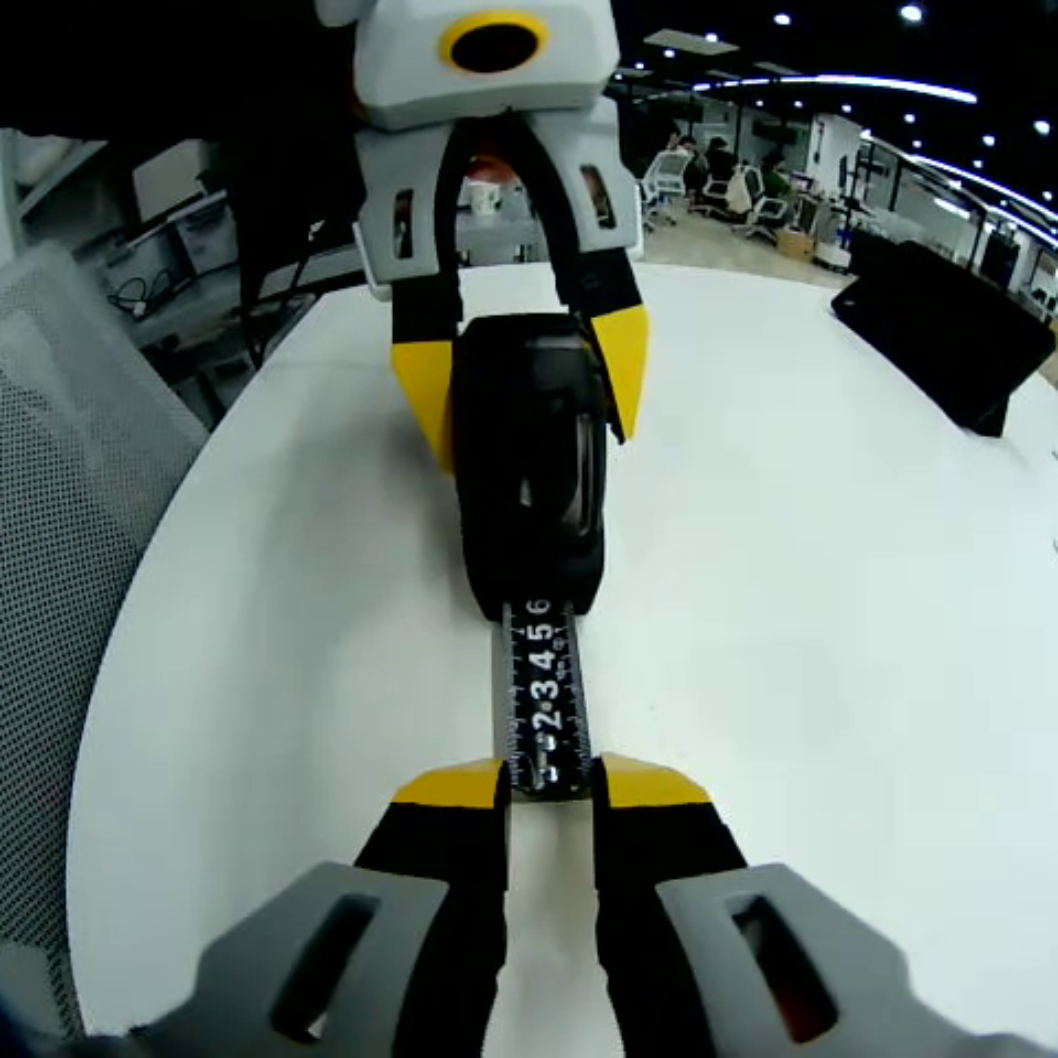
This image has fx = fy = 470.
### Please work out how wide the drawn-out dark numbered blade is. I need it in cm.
2.1 centimetres

